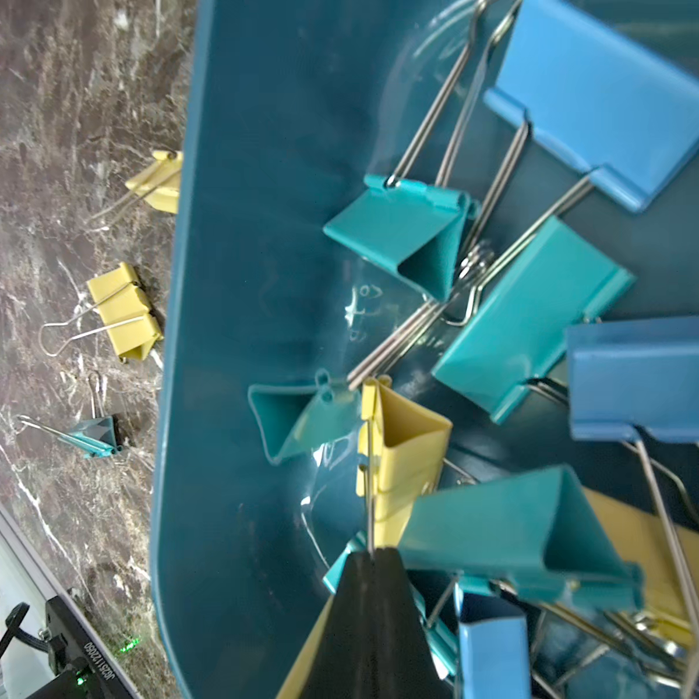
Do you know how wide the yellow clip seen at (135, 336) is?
2.9 cm.
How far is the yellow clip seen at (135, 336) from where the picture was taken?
23.2 cm.
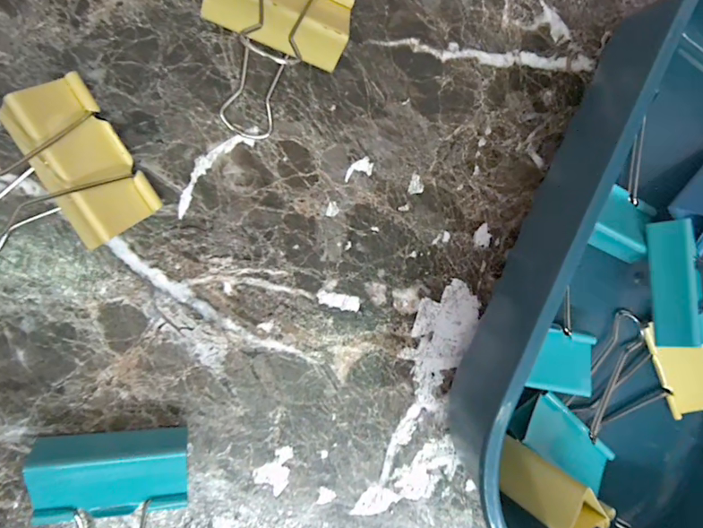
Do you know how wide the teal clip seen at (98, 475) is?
2.8 cm.
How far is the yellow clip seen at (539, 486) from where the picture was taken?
23.8 cm.
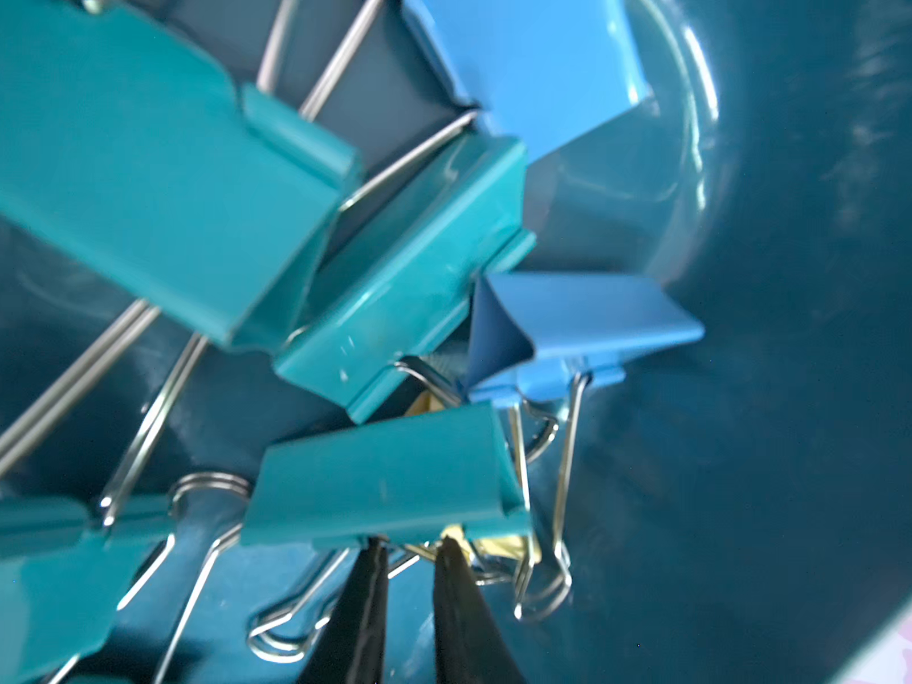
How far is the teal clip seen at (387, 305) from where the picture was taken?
6.5 cm.
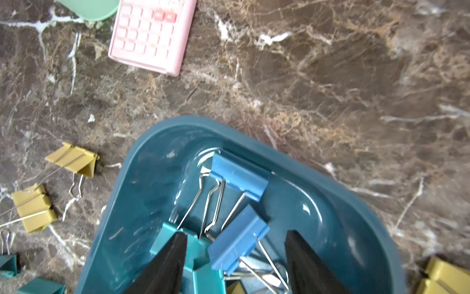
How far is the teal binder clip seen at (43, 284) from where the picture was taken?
21.1 cm.
